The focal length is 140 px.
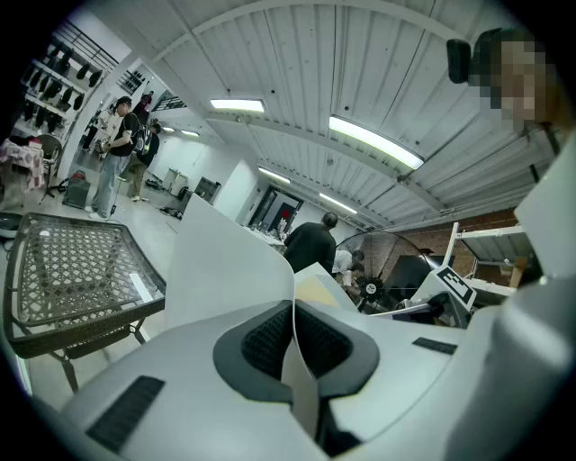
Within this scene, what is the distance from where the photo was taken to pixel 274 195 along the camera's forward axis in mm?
5573

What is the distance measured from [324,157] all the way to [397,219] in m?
2.925

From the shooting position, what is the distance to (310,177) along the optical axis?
14.687 ft

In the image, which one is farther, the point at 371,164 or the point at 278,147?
the point at 278,147

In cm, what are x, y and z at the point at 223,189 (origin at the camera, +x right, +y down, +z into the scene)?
(-219.6, -144.2, 427.0)

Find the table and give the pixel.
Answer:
(73, 267)

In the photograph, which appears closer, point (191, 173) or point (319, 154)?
point (319, 154)

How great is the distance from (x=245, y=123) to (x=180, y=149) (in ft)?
14.606

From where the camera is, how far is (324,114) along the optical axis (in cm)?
182.8

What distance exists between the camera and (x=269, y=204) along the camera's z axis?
5601mm

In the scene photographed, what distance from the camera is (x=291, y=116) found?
7.250 feet

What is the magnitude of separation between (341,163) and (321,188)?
1631 mm

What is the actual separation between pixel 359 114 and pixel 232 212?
198.65 inches

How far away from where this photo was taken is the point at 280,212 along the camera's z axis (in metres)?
5.582

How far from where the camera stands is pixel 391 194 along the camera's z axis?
2.760m

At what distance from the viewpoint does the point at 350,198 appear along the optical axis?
4.283 meters

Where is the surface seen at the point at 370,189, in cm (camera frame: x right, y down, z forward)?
(209.1, -109.8, 314.3)
